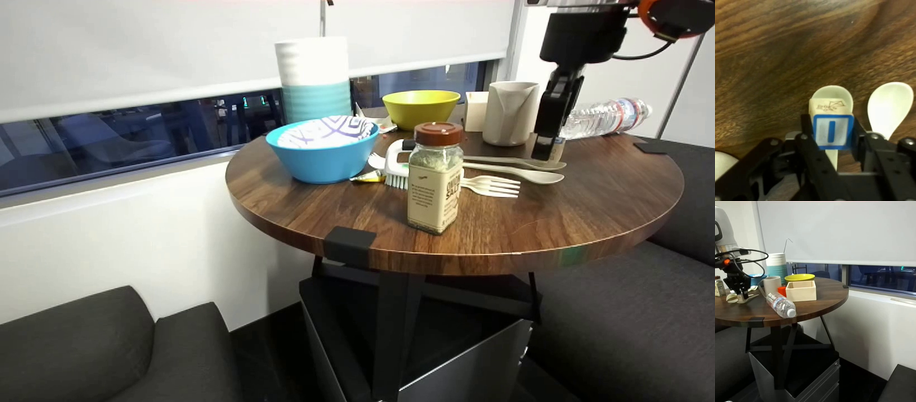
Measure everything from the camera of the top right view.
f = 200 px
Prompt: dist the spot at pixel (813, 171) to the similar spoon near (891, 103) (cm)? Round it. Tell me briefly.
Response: My estimate is 12 cm.

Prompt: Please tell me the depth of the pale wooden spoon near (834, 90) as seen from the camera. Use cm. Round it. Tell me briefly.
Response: Looks like 18 cm.

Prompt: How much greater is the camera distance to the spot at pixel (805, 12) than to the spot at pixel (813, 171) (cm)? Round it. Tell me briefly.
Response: By about 7 cm.

